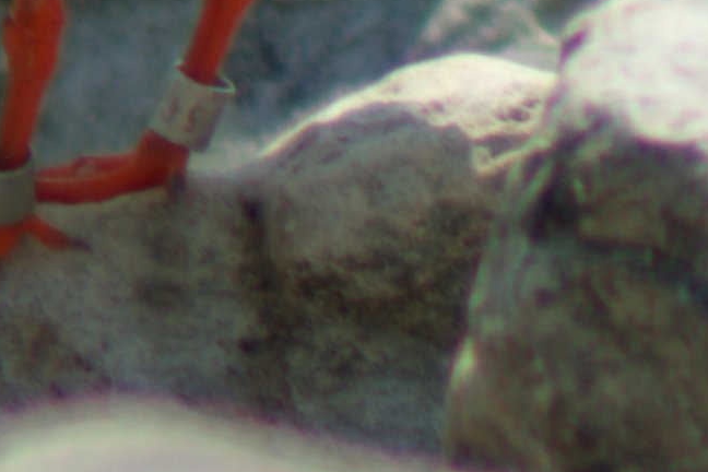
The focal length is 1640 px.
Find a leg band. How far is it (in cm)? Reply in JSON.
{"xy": [190, 110], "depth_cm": 23.1}
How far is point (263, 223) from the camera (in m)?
0.216
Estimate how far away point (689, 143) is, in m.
0.146
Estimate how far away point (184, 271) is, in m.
0.213
